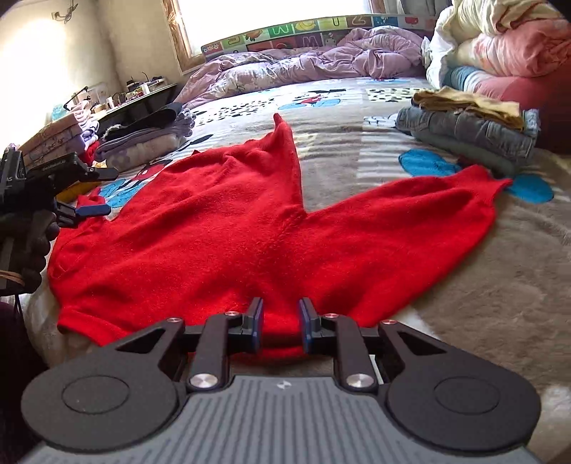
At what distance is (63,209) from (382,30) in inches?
65.18

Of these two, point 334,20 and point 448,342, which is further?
point 334,20

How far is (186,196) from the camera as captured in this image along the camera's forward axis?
0.345 metres

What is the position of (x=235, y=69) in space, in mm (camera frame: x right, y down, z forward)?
(-286, -1050, 1374)

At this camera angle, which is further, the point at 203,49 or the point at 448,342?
the point at 203,49

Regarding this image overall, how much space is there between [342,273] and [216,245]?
0.118 m

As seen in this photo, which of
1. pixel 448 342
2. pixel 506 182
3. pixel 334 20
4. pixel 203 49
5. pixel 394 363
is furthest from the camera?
pixel 203 49

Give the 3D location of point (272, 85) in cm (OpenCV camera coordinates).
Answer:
(-5.4, -85.7, 130.3)

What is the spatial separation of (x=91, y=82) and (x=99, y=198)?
212.9cm

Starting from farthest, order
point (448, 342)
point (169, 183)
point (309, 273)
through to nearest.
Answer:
point (169, 183)
point (309, 273)
point (448, 342)

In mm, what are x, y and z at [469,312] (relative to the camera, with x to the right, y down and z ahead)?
(124, 48, 138)

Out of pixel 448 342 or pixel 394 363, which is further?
pixel 448 342

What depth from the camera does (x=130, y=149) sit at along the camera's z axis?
0.570 m

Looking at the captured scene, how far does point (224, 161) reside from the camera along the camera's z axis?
408 millimetres

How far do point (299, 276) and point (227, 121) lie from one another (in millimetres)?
673

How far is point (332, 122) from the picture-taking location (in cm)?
50.1

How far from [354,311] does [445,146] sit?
31.1 centimetres

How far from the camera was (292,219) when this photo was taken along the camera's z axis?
237mm

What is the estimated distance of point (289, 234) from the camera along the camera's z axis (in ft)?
0.737

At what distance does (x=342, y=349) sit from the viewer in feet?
0.234

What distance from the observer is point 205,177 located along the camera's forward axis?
0.385 meters

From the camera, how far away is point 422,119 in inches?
12.94

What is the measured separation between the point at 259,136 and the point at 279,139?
15.8 centimetres
